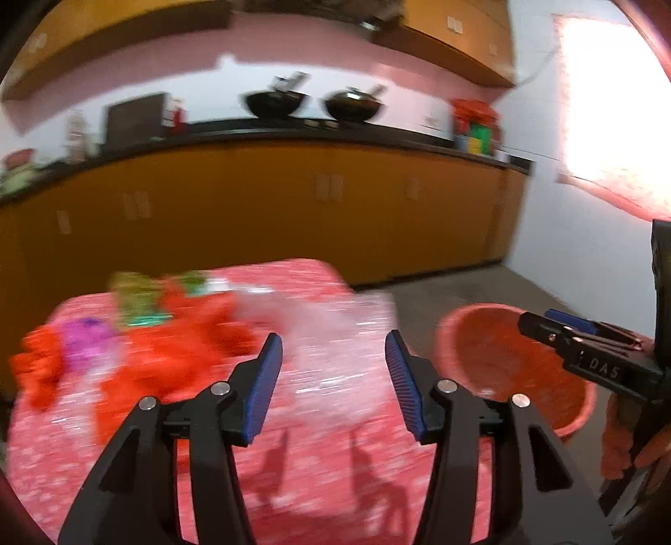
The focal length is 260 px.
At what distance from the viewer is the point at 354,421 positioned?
0.213 m

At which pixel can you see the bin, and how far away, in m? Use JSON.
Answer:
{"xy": [487, 352], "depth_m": 0.420}

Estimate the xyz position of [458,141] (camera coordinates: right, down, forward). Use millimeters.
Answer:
(907, -967, 1570)

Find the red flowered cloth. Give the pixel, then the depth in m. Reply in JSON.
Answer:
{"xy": [319, 461], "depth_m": 0.175}

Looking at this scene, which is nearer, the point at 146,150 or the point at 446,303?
the point at 146,150

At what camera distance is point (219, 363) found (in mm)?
237

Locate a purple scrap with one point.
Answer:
(86,342)

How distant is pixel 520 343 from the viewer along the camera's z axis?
0.380 metres

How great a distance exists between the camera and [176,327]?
17.6cm

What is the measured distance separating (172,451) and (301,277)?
392 mm

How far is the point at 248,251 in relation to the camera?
3.303ft

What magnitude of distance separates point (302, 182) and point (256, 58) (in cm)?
92.4

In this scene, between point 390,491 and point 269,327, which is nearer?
point 390,491

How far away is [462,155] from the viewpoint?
3.741 ft

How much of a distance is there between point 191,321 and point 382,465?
0.237 m

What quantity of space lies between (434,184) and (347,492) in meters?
1.288

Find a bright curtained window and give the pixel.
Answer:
[608,126]

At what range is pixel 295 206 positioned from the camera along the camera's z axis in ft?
3.251

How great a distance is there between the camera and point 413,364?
0.292 ft

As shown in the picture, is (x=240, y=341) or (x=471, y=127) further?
(x=471, y=127)

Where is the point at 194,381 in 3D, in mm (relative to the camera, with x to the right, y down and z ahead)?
(-113, 87, 172)
